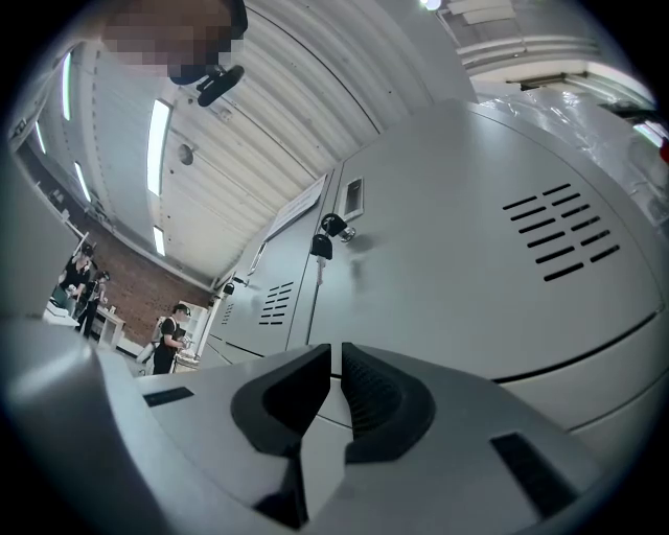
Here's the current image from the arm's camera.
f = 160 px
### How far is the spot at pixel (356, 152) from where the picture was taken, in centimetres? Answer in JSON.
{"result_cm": 32.3}

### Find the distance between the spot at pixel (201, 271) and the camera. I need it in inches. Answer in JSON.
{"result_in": 137.2}

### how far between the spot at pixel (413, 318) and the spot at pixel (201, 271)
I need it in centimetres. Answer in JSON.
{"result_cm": 497.0}

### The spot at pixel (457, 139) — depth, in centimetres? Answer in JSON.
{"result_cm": 12.6}

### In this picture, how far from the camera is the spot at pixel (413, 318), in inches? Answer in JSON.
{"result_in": 3.3}

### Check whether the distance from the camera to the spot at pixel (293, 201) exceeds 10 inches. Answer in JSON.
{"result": true}

